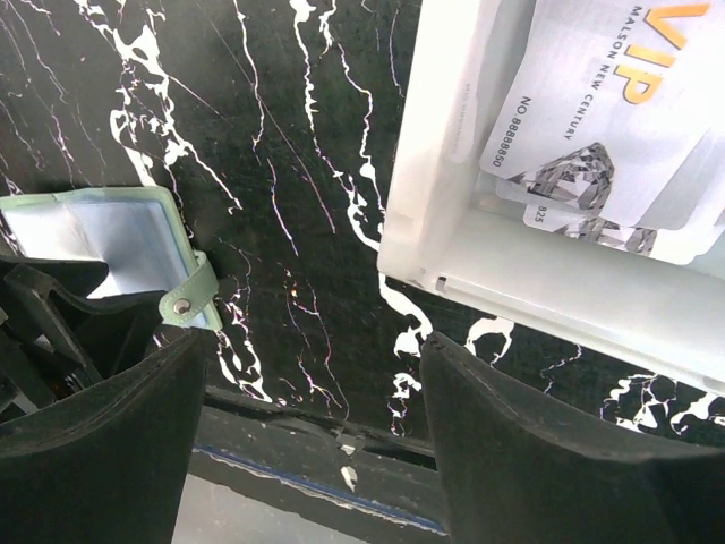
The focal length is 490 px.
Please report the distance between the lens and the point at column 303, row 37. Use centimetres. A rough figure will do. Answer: Close to 19 cm.
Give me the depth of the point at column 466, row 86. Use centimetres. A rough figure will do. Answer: Roughly 11 cm from the viewpoint.
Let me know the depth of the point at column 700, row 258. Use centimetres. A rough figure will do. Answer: About 17 cm.
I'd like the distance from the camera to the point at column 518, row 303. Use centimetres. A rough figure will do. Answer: 17 cm.
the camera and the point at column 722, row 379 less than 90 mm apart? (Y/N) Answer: N
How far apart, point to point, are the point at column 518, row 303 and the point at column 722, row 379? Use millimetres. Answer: Looks like 61 mm.
